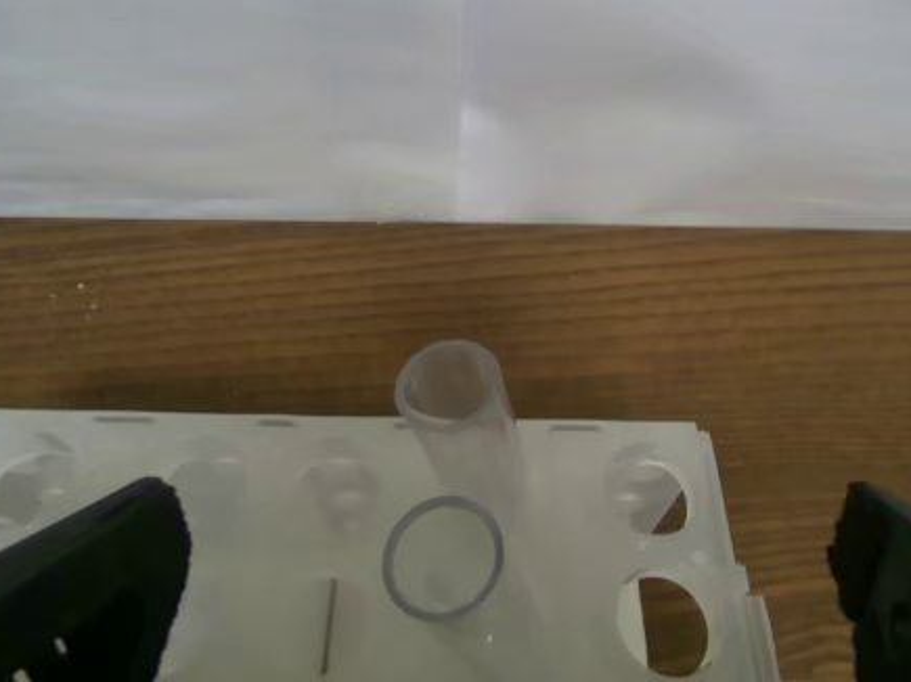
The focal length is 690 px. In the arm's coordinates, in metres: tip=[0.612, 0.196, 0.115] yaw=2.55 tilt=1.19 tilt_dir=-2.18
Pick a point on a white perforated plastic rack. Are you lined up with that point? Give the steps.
White perforated plastic rack: pixel (373, 576)
Spot straight below the gripper: (498, 596)
Error right in the picture ≈ -0.024 m
Error up in the picture ≈ 0.003 m
Picture right, in the arm's axes = (cos(yaw), sin(yaw)) = (cos(2.55), sin(2.55)) = (-0.830, 0.558)
Picture up, in the arm's axes = (-sin(yaw), cos(yaw)) = (-0.558, -0.830)
Move = error right · picture right + error up · picture up = -0.024 · (-0.830, 0.558) + 0.003 · (-0.558, -0.830) = (0.018, -0.016) m
Target = tip + move = (0.612, 0.196) + (0.018, -0.016) = (0.630, 0.180) m
Length of the move = √(0.018² + (-0.016)²) = 0.024 m
Lined up (within 0.02 m)? 0.024 ≥ 0.02, so no
